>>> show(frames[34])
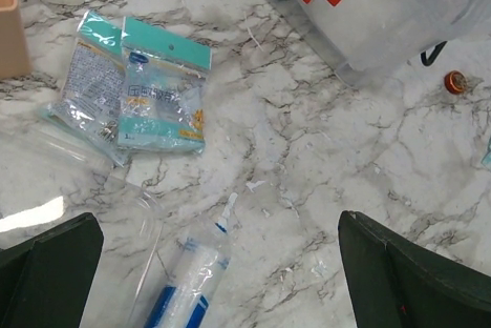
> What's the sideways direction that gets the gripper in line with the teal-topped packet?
Left.
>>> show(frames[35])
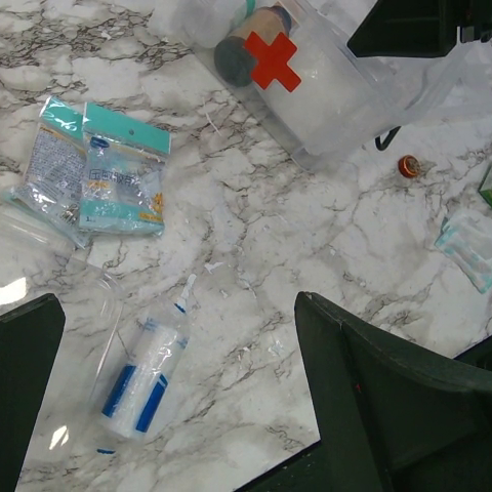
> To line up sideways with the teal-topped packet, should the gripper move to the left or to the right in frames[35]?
Left.
